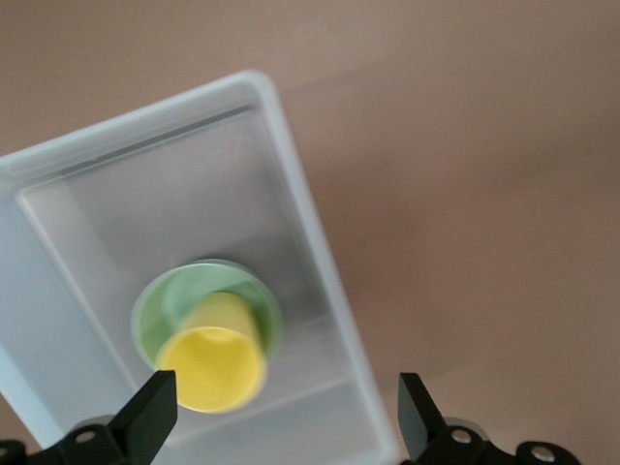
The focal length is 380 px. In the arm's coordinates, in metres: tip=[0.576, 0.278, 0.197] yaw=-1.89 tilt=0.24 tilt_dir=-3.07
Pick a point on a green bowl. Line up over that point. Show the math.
Green bowl: at (160, 305)
Spot straight below the gripper: (281, 237)
Gap right in the picture ~ -0.118 m
Gap up in the picture ~ -0.059 m
Picture right, in the arm's axes = (cos(yaw), sin(yaw)) = (cos(-1.89), sin(-1.89)) = (-0.314, -0.949)
Picture up, in the arm's axes = (-sin(yaw), cos(yaw)) = (0.949, -0.314)
Move = gap right * picture right + gap up * picture up = -0.118 * (-0.314, -0.949) + (-0.059) * (0.949, -0.314) = (-0.019, 0.131) m
Target = tip + move = (0.576, 0.278) + (-0.019, 0.131) = (0.557, 0.409) m
Distance to move = sqrt((-0.019)**2 + 0.131**2) = 0.132 m
Lined up already (within 0.02 m)? 0.132 >= 0.02, so no
